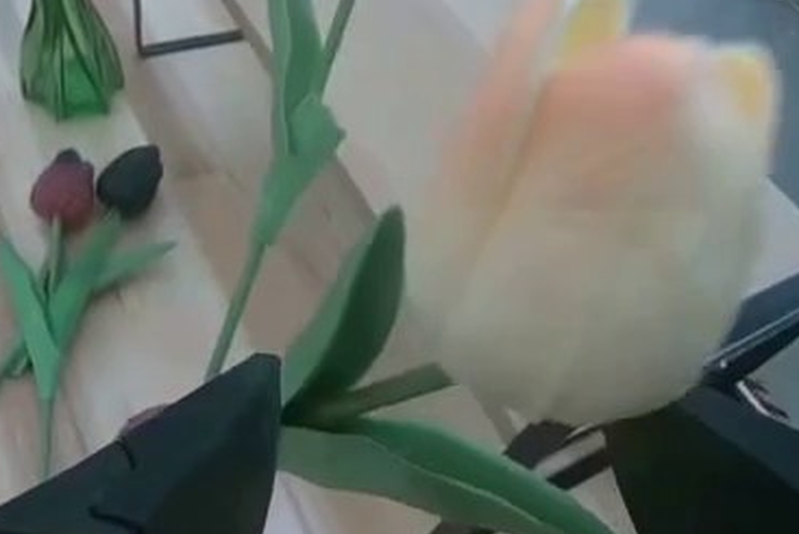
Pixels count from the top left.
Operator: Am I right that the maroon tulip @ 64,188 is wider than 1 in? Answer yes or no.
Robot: Yes.
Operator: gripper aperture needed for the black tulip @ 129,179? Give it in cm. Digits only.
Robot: 4.5
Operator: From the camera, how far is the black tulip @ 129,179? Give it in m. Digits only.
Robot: 0.414
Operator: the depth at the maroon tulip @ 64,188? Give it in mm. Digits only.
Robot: 400
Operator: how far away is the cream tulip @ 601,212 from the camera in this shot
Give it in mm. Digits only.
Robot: 71
